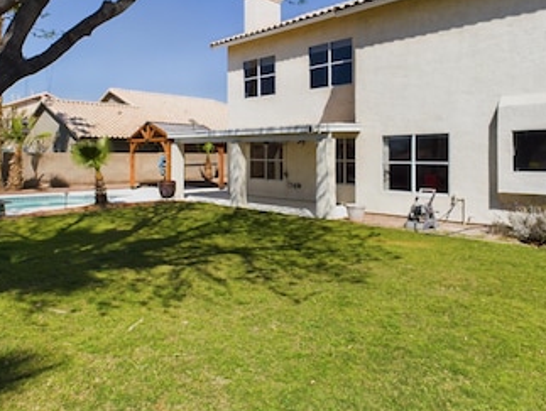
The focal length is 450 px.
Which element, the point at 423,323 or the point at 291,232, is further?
the point at 291,232

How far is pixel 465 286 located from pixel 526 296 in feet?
2.63

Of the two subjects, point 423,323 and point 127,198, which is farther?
point 127,198

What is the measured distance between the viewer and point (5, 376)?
158 inches

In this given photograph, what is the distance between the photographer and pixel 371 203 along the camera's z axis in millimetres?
14937

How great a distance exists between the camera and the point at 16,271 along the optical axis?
25.0 feet

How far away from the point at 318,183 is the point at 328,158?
85cm

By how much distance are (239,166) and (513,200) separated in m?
9.15

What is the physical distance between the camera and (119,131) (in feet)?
98.4

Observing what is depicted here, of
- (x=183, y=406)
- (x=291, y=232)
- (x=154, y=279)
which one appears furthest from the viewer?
(x=291, y=232)

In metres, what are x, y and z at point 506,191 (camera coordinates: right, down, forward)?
(5.94, -0.38, 11.74)

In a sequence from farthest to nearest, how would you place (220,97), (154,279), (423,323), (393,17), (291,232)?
(220,97), (393,17), (291,232), (154,279), (423,323)

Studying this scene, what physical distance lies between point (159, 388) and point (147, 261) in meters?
4.88

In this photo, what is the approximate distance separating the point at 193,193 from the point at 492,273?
15.5 m

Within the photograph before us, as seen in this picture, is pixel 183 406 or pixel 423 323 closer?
pixel 183 406

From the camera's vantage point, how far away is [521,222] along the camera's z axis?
36.8 ft

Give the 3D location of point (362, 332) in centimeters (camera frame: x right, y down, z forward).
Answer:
(100, 141, 521)

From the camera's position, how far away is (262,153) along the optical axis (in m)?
19.5

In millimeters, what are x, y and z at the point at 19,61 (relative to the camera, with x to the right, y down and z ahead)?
(-3232, -1838, 5538)

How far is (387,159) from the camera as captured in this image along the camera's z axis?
14.5 metres

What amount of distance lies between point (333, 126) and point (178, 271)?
7.86 m

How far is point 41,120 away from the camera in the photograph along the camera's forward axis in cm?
3130

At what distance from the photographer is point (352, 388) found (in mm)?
3989
